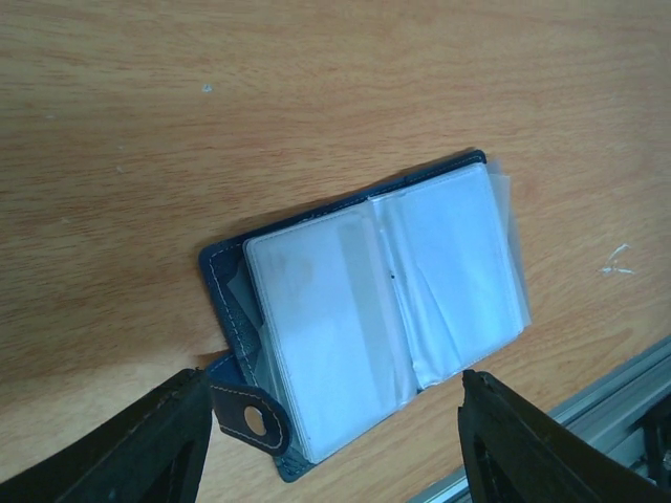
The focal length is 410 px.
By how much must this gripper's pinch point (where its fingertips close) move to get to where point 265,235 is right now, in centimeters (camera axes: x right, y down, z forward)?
(-2.5, -3.9, 5.7)

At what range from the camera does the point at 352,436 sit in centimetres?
17.2

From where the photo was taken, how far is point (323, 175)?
0.581ft

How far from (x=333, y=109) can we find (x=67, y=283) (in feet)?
0.401

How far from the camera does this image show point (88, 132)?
0.440ft

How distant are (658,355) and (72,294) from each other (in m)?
0.410

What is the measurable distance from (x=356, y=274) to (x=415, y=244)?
0.034 metres

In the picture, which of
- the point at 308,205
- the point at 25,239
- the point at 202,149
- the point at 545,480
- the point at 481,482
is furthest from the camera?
the point at 308,205

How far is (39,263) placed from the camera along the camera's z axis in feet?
0.419

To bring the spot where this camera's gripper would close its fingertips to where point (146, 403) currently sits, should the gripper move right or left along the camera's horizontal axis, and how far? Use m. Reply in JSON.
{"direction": "left", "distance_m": 0.035}

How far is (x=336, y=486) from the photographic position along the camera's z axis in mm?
182

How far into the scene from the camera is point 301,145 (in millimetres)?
172

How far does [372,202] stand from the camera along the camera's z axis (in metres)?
0.180

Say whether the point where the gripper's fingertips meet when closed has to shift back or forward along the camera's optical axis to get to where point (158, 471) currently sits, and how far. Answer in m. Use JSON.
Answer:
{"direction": "back", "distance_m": 0.018}

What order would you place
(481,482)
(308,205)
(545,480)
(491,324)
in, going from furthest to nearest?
(491,324) → (308,205) → (481,482) → (545,480)

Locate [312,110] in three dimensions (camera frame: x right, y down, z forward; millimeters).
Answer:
(-8, -59, 175)

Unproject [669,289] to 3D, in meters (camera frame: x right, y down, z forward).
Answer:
(0.280, 0.034, 0.337)

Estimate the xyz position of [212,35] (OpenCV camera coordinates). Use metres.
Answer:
(-0.045, -0.081, 0.154)

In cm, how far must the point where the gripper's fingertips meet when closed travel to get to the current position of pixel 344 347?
7.6

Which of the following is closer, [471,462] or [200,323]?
[471,462]

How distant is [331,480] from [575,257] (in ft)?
0.683

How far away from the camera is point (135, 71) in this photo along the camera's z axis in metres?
0.141

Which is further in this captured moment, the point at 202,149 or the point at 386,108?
the point at 386,108

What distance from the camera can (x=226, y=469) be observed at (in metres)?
0.157

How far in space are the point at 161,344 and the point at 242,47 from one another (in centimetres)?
11.6

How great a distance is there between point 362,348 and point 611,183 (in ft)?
0.783

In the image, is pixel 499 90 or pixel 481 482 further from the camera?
pixel 499 90
